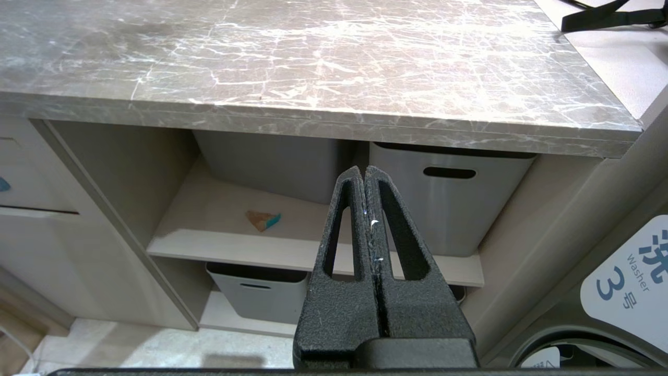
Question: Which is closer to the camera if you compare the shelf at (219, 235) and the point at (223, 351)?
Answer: shelf at (219, 235)

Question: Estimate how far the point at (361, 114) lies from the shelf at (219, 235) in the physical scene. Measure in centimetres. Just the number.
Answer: 53.0

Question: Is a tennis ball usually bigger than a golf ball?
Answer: Yes, a tennis ball is usually bigger than a golf ball.

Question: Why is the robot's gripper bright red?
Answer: The gripper isn't red; it is black.

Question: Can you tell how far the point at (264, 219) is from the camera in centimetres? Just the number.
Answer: 78.3

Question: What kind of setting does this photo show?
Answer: A laundry area with a counter

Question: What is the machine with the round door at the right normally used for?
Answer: It is normally used for washing clothes.

